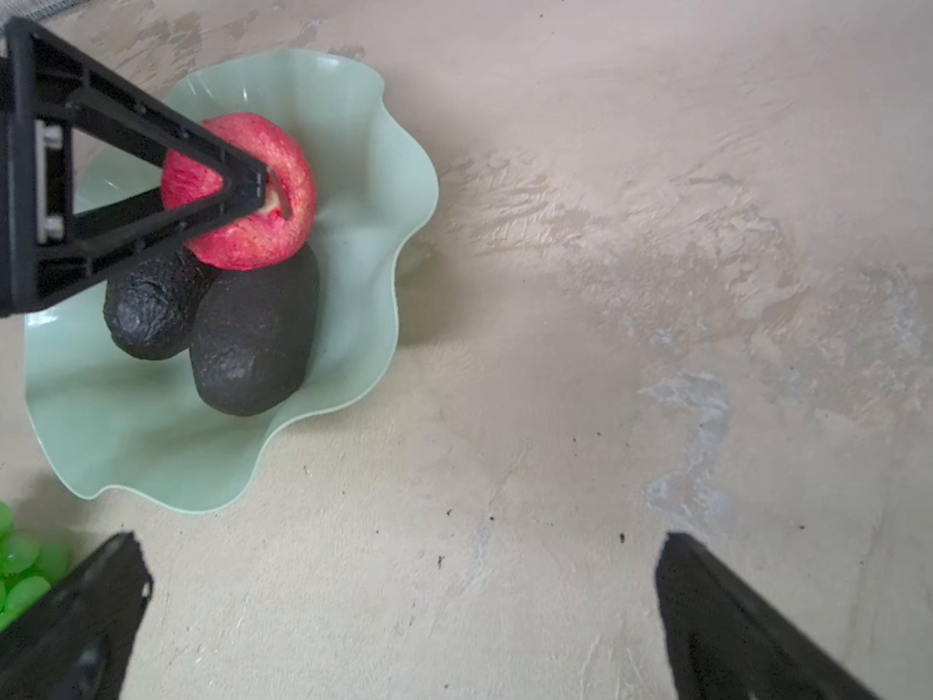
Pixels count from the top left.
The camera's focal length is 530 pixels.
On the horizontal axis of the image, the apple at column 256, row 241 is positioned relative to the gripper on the left.
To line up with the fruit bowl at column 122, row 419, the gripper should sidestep left.
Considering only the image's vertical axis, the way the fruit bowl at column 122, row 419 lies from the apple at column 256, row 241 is down.
